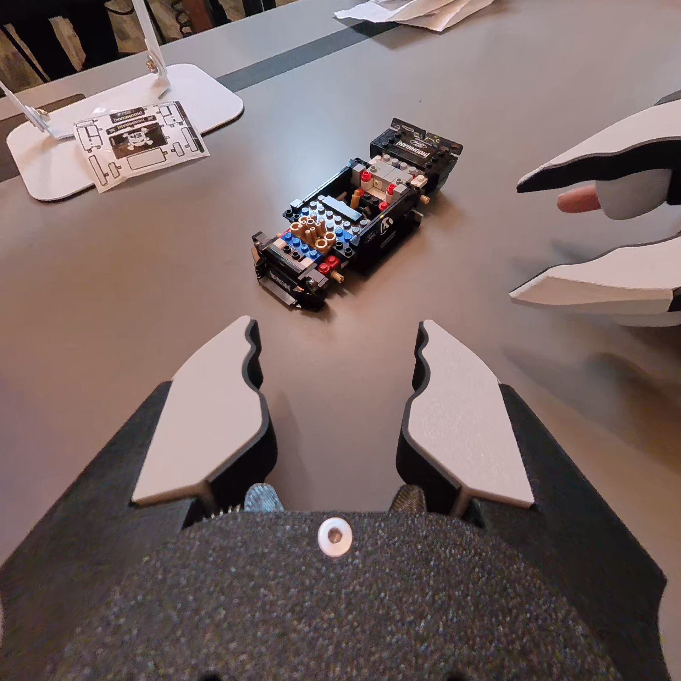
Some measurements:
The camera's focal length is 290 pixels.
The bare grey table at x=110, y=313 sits 7.9 inches from the camera.
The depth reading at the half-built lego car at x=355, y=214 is 7.5 inches.
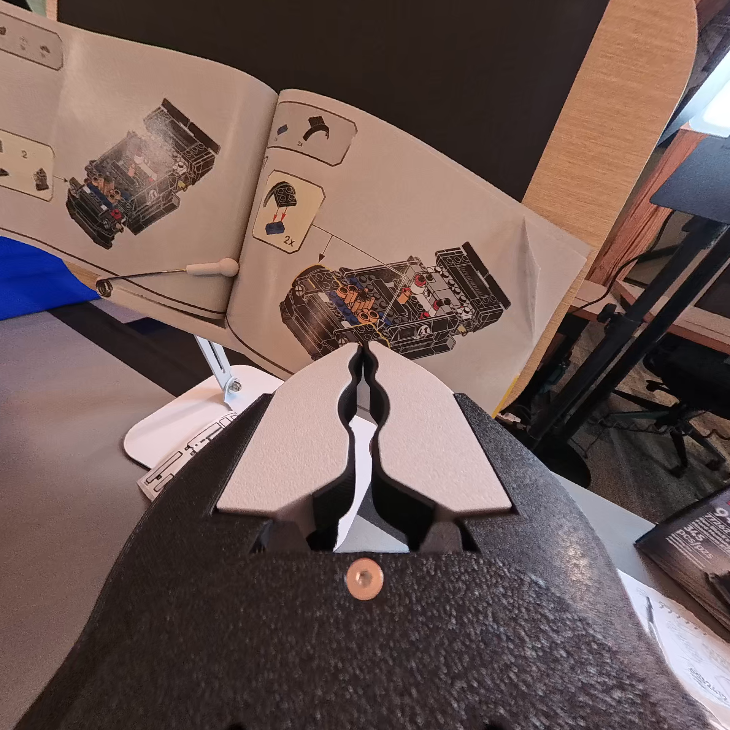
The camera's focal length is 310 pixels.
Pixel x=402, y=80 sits 5.9 inches from the camera.
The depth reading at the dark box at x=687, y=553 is 11.4 inches.
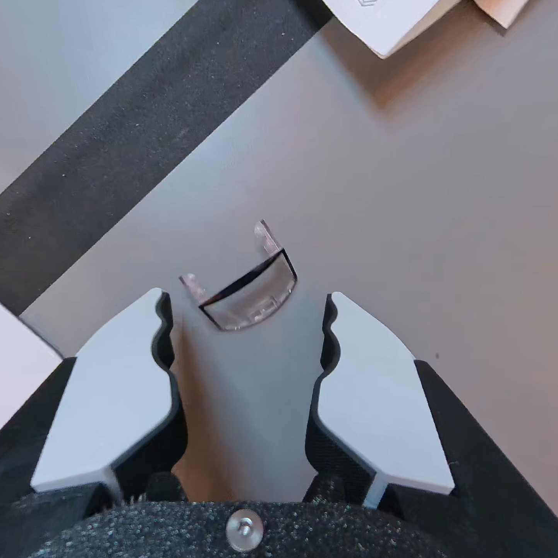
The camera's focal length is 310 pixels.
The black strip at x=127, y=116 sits 6.1 inches from the camera.
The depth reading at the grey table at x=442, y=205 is 6.8 inches.
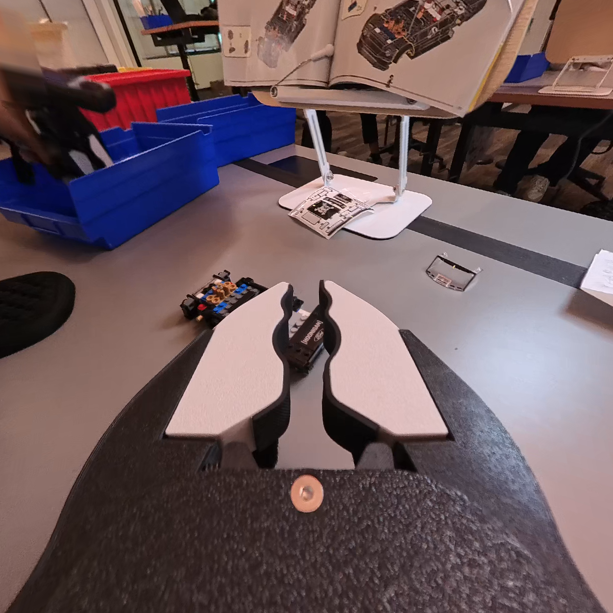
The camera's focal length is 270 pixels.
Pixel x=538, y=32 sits 116.6 inches from the camera.
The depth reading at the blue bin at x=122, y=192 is 15.2 inches.
